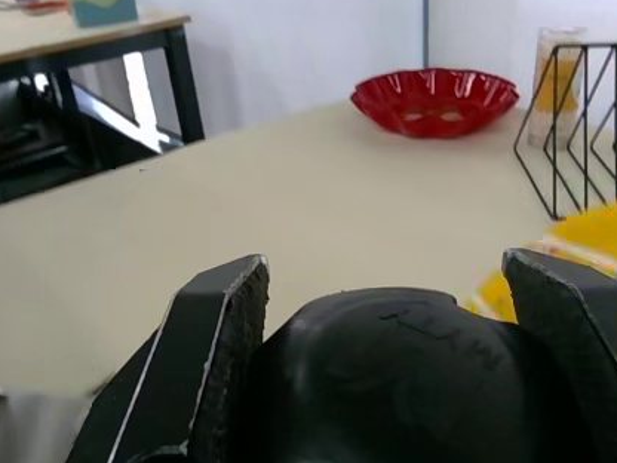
Depth reading at the spot at column 561, row 365? In centimeters, please.
=> About 7 cm
how far the spot at column 561, row 365 from the spot at column 604, row 137
In centimeters, please.
=> About 72 cm
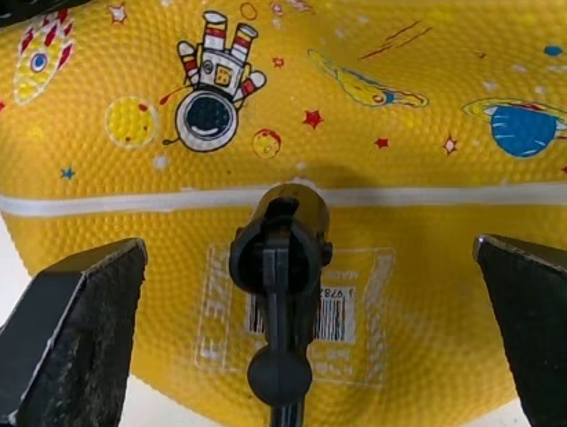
Depth reading at the spot at column 185, row 61? In centimeters, please.
=> About 13 cm
how far the spot at column 385, row 232 from the spot at column 166, row 308
In centimeters, please.
=> About 6 cm
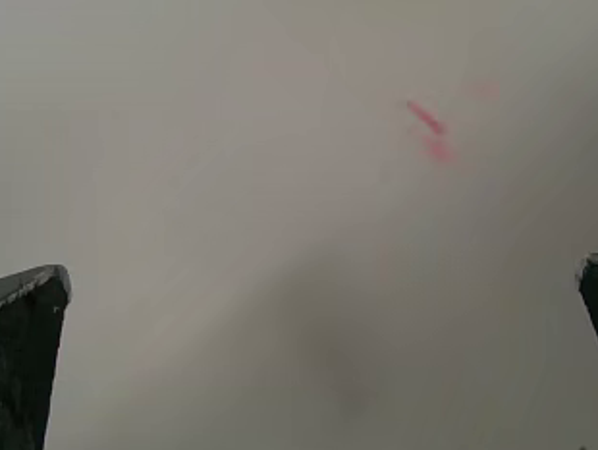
Depth reading at the spot at column 431, row 192? In centimeters, please.
=> About 18 cm
how far the spot at column 481, row 99 from the spot at column 234, row 410
In centimeters, please.
=> About 11 cm
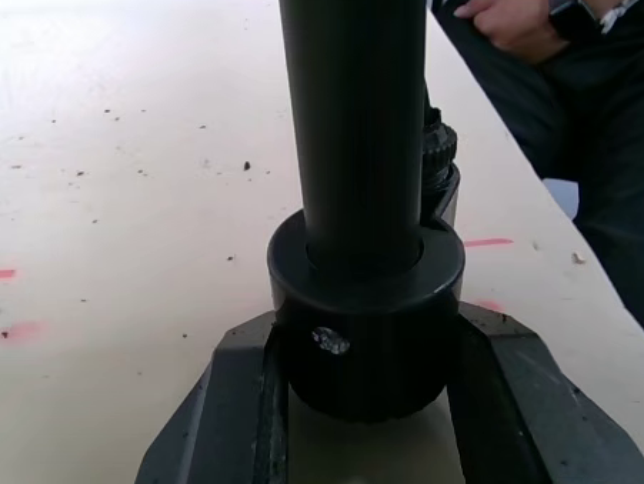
Depth reading at the spot at column 360, row 222? In centimeters, please.
=> About 7 cm
how far the spot at column 606, row 87 from the spot at column 350, row 212
In centimeters, please.
=> About 68 cm
